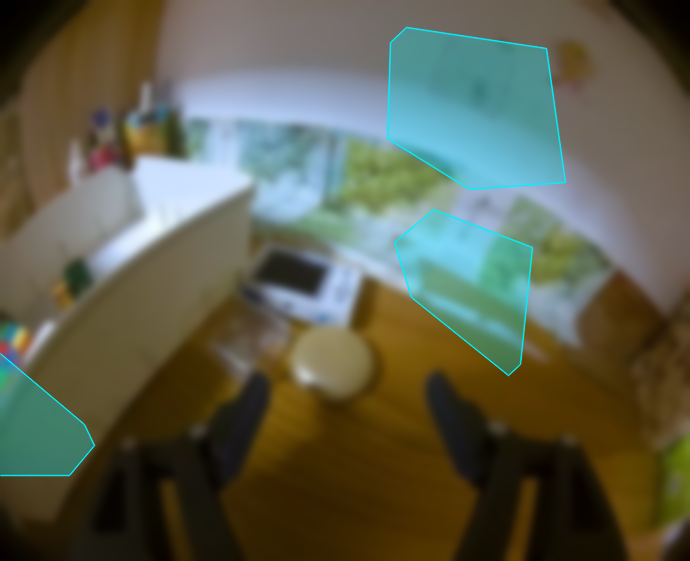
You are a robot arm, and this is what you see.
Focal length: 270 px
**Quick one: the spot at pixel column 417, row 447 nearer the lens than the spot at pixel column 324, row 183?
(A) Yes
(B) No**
A

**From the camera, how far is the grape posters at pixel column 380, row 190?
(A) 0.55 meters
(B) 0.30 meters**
B

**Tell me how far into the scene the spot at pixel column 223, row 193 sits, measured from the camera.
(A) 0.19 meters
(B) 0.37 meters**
A

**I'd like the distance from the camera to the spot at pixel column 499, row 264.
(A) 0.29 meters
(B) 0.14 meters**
A

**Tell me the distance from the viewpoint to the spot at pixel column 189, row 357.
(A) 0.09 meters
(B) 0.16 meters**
B

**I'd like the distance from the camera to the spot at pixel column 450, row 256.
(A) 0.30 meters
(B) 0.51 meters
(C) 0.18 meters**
A

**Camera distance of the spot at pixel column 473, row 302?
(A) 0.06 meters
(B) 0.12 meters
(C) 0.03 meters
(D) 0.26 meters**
D

